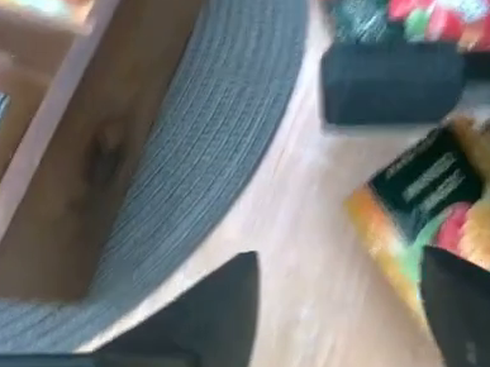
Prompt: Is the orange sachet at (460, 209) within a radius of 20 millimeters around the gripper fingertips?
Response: no

